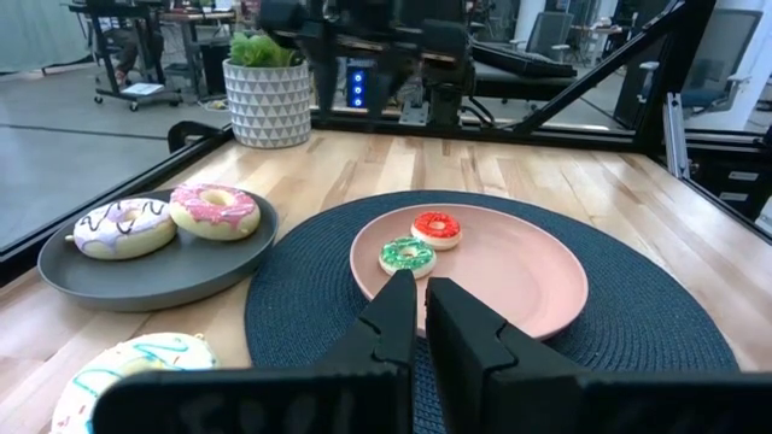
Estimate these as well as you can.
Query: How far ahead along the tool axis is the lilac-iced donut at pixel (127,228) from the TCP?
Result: 0.239 m.
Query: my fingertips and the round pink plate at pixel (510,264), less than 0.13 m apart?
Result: No.
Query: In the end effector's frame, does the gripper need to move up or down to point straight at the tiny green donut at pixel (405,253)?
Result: Down.
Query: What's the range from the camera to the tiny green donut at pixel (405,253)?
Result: 0.354 m.
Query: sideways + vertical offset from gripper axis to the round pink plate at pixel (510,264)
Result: Right by 0.103 m, then down by 0.109 m.
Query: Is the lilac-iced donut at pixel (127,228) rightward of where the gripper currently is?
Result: No.
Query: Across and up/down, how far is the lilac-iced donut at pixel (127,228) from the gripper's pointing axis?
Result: Left by 0.255 m, then down by 0.074 m.
